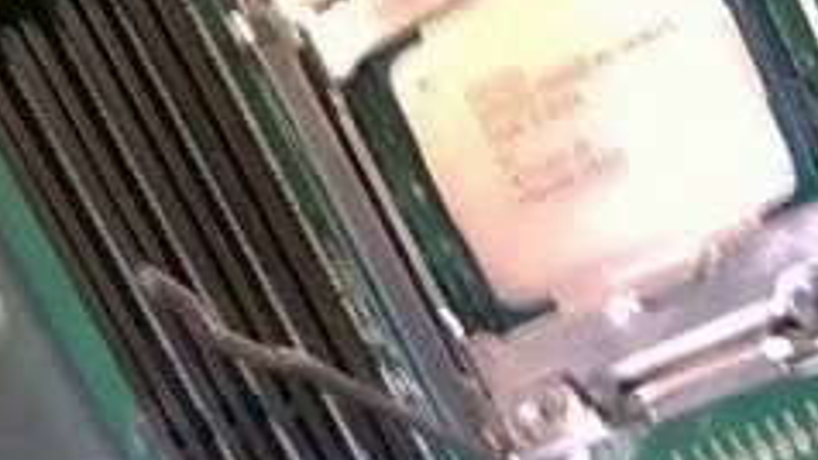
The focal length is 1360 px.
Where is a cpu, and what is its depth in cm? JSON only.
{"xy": [589, 121], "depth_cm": 17.4}
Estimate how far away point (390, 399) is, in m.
0.204
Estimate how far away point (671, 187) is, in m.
0.174
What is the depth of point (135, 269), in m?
0.208
